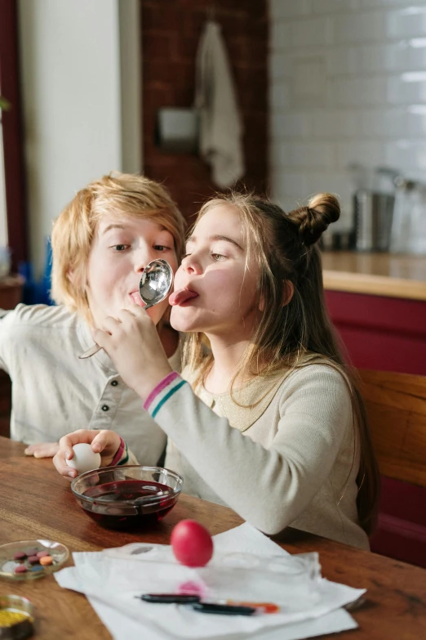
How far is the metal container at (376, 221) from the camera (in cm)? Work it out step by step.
Endpoints: (372, 191), (372, 251)
Physical span: about 23.0 cm
Apparent span = 251 - 191 = 60 px
Focal length: about 800 px
Distance from the camera = focal length * physical span / apparent span = 800 * 23.0 / 60 = 306.7 cm
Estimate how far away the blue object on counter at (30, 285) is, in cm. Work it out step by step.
Endpoints: (49, 238), (51, 305)
Physical span: about 24.2 cm
Apparent span = sqrt((51 - 49)^2 + (305 - 238)^2) = 67 px
Distance from the camera = focal length * physical span / apparent span = 800 * 24.2 / 67 = 289.0 cm
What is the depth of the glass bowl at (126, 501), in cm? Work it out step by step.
Endpoints: (70, 488), (182, 488)
Physical span: about 14.4 cm
Apparent span = 182 - 70 = 112 px
Distance from the camera = focal length * physical span / apparent span = 800 * 14.4 / 112 = 102.9 cm
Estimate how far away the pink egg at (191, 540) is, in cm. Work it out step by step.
Endpoints: (191, 520), (191, 568)
Physical span: about 5.1 cm
Apparent span = 568 - 520 = 48 px
Distance from the camera = focal length * physical span / apparent span = 800 * 5.1 / 48 = 85.0 cm
